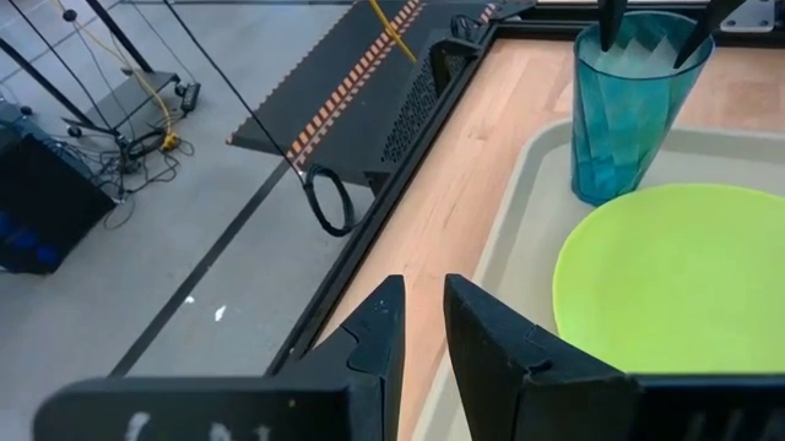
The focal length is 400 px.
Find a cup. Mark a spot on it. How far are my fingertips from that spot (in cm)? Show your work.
Where the fingertips would meet: at (432, 293), depth ≈ 11.0 cm
Cup: at (633, 90), depth ≈ 28.5 cm
Ahead = object depth - fingertip depth = 28.5 - 11.0 = 17.5 cm
Right of the fingertips ≈ 16.2 cm
Down from the fingertips ≈ -11.7 cm
Distance = sqrt(ahead^2 + right^2 + down^2) = sqrt(17.5^2 + 16.2^2 + (-11.7)^2) = 26.6 cm
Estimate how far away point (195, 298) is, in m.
1.568
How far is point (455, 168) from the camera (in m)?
0.473
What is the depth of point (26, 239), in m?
1.786
